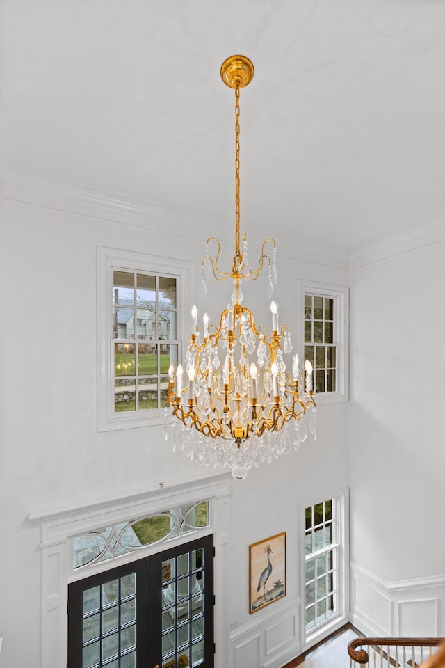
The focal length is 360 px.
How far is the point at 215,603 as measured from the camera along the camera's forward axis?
3.53 m

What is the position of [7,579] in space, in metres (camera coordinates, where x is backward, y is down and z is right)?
(-2.57, 1.75, -1.53)

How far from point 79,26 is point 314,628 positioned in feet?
19.3

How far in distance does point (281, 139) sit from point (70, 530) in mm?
3228

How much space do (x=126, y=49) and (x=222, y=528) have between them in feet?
12.4

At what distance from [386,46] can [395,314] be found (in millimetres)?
3014

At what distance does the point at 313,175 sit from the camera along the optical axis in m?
2.78

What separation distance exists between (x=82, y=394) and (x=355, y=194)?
2.85m

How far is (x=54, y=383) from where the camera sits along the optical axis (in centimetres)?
280

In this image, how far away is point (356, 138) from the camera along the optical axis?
2.34 m

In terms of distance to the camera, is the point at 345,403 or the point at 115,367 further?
the point at 345,403

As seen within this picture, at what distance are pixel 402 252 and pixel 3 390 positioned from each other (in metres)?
4.12

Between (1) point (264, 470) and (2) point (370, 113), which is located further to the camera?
(1) point (264, 470)

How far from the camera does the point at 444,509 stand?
3.64 m

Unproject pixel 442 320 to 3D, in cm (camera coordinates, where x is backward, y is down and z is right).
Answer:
(-369, -14, 225)

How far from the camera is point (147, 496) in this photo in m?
3.17

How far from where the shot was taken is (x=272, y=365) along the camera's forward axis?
178 centimetres

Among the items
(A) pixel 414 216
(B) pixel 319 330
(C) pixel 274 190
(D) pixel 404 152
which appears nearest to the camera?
(D) pixel 404 152

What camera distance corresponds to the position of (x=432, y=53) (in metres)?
1.68

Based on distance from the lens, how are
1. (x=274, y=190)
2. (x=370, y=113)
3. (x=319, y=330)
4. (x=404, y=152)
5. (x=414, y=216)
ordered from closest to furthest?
(x=370, y=113) < (x=404, y=152) < (x=274, y=190) < (x=414, y=216) < (x=319, y=330)

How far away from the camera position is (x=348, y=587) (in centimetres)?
459

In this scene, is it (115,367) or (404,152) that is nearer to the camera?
(404,152)

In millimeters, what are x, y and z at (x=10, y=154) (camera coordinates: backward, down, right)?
(-2451, -1216, -1443)
